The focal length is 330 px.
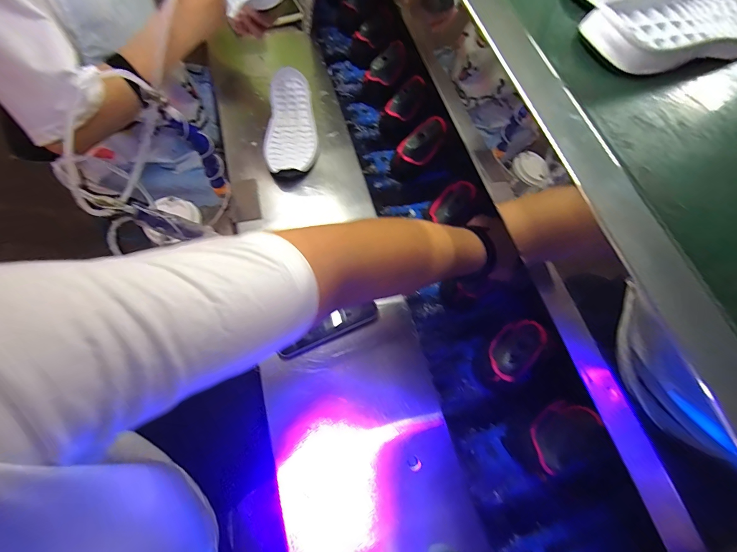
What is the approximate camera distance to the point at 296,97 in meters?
0.712

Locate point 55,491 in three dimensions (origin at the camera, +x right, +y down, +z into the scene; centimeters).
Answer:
(-13.2, 9.1, 14.1)

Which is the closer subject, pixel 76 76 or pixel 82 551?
pixel 82 551

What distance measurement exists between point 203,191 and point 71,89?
356mm

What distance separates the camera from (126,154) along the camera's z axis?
0.652 metres

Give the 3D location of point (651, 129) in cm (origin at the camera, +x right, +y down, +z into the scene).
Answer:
(23.5, -12.2, 27.8)

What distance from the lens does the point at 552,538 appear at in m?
0.476

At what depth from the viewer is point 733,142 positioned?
288 millimetres

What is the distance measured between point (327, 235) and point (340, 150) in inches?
18.47

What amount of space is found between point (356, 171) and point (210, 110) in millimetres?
449

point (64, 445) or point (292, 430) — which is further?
point (292, 430)

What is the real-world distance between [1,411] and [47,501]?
0.049 m

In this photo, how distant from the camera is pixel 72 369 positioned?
0.446ft

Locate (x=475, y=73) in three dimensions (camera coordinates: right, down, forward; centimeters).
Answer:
(27.1, -51.5, 84.8)

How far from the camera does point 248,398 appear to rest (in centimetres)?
48.5

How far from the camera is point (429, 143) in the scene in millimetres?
646

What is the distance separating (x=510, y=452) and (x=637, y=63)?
509 millimetres

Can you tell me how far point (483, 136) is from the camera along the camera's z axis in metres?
0.954

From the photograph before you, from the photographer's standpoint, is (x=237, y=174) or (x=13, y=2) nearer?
(x=13, y=2)

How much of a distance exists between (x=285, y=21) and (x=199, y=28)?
0.430 metres

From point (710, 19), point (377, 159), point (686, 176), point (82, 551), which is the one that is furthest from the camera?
point (377, 159)

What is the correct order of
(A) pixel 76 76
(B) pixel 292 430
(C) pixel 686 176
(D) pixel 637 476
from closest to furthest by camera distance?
(C) pixel 686 176
(A) pixel 76 76
(D) pixel 637 476
(B) pixel 292 430

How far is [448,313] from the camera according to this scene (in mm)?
599
